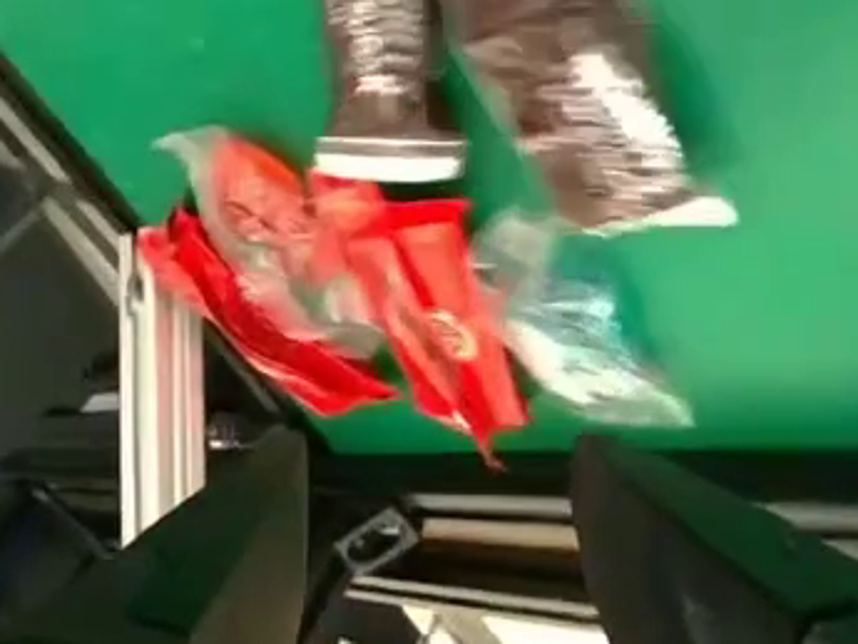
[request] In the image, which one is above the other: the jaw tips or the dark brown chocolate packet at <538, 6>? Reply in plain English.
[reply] The dark brown chocolate packet at <538, 6> appears above the jaw tips in the image.
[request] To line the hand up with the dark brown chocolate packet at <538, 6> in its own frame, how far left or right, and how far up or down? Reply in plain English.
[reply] To line the gripper up with the dark brown chocolate packet at <538, 6> in its own frame, it should move 16 millimetres right and 59 millimetres up.
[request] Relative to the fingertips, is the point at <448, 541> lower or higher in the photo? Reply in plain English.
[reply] The point at <448, 541> is lower in the photo.
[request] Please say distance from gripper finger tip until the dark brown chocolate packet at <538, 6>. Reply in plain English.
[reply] The gap from the gripper tips to the dark brown chocolate packet at <538, 6> is around 77 millimetres.
